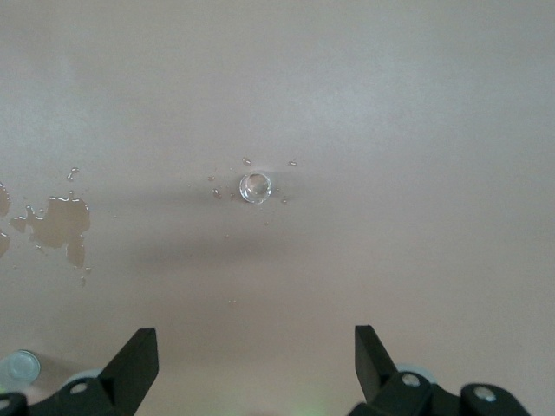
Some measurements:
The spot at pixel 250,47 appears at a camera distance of 21.8 in.
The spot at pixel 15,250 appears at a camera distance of 24.9 in.
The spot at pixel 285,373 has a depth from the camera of 26.4 in.
